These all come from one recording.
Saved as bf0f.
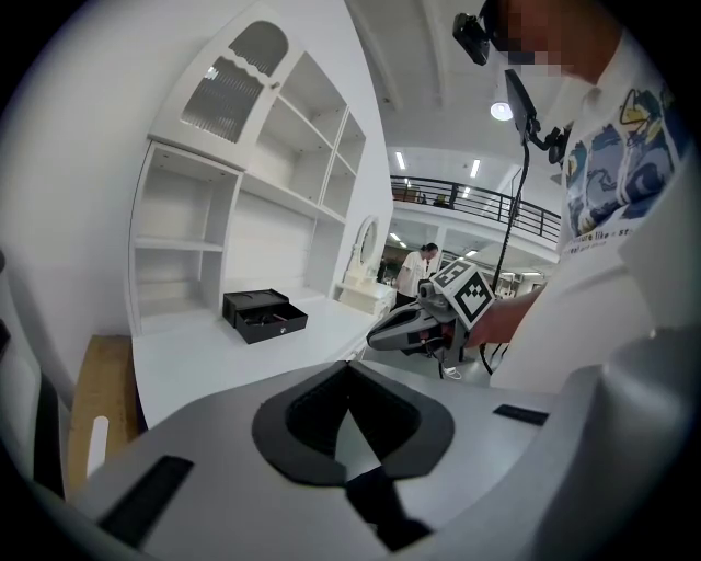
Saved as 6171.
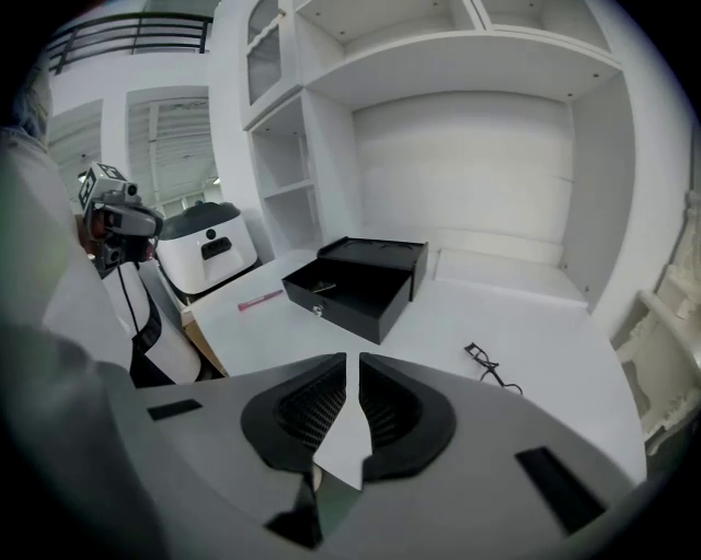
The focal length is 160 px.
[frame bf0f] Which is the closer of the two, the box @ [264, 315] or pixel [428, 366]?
the box @ [264, 315]
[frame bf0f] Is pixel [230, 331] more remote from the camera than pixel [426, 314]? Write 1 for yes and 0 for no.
1
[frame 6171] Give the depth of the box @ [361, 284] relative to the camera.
372 millimetres
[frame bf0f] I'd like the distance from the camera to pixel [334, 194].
1018 millimetres
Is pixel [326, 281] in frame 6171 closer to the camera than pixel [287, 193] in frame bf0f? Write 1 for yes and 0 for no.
1
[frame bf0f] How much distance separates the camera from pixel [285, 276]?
1014 millimetres
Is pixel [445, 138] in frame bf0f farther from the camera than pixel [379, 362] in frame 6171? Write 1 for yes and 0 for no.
1
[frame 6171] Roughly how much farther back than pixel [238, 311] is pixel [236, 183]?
658 millimetres
